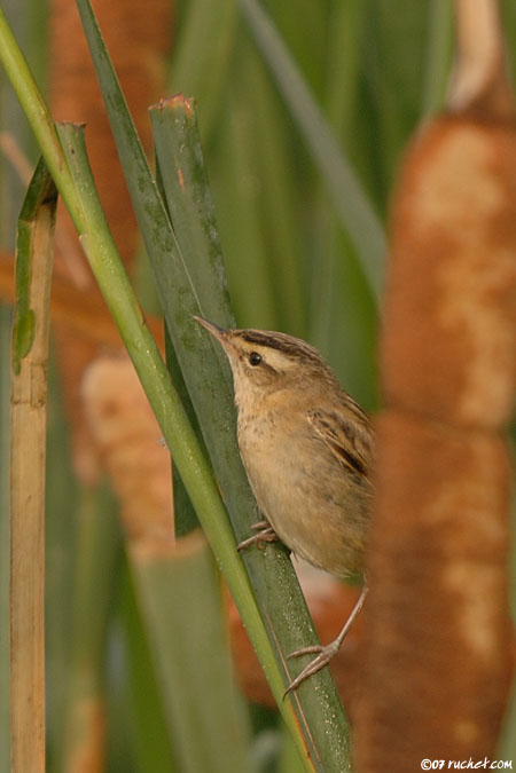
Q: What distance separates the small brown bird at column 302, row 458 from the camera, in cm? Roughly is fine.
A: 38
